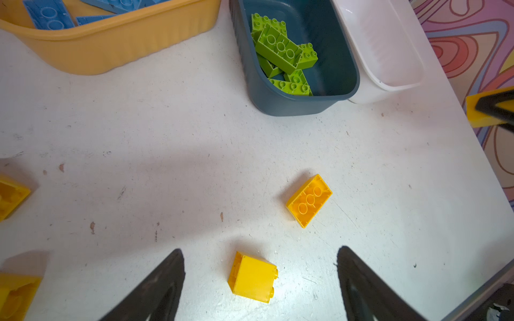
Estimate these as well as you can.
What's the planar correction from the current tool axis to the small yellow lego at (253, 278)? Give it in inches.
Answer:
Left 0.2 in, then down 3.6 in.
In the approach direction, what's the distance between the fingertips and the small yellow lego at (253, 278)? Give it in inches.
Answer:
1.8 in.
